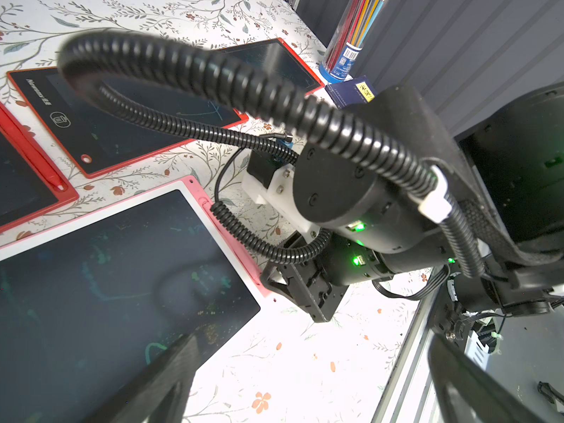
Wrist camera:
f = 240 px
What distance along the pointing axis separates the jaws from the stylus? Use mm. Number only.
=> 160
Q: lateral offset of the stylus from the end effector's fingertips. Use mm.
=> 266 left
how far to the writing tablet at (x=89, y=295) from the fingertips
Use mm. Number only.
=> 222
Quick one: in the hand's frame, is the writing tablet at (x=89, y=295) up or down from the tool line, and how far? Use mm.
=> 66 down
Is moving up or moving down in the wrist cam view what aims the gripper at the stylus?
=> up
